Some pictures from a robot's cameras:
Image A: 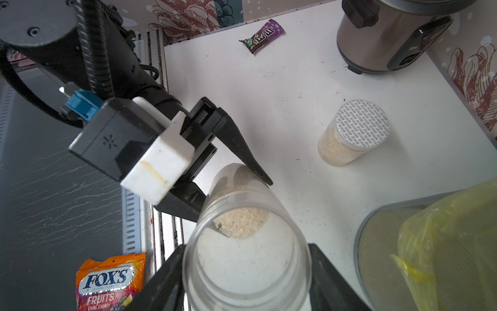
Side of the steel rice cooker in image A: right.
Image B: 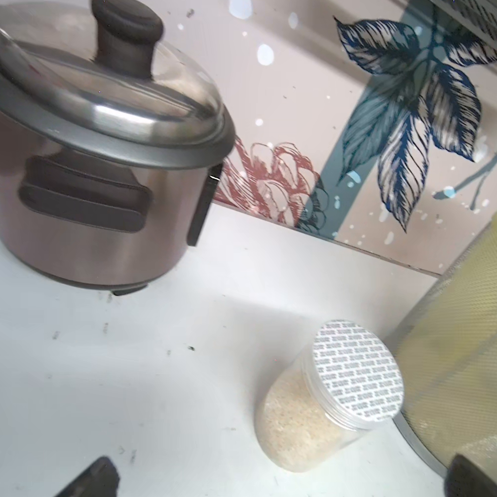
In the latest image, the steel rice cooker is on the left.
